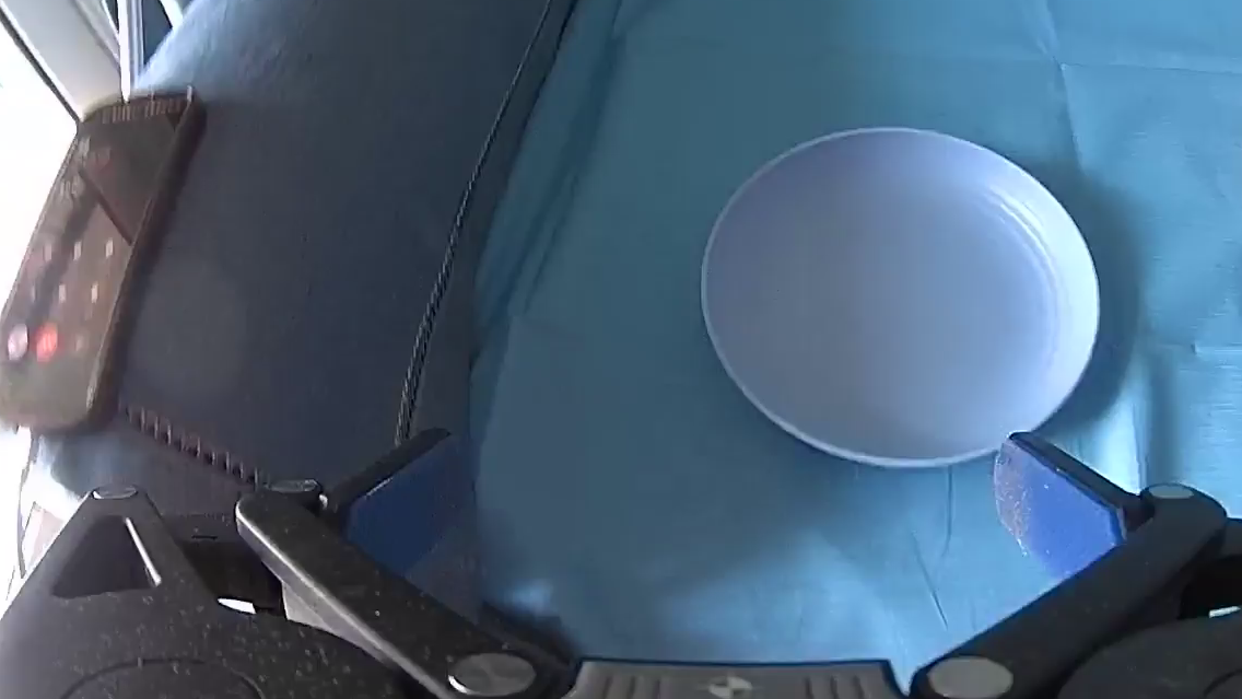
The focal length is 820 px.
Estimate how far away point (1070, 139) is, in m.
0.456
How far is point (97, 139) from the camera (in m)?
0.275
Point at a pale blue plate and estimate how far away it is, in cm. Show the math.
Location: (897, 293)
Edges: (702, 298), (1097, 298)
Size in pixels = 1097 - 702 = 395 px
Actual size ≈ 19.1 cm
Depth = focal length * actual size / size in pixels = 820 * 19.1 / 395 = 39.7 cm
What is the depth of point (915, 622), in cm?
30.9
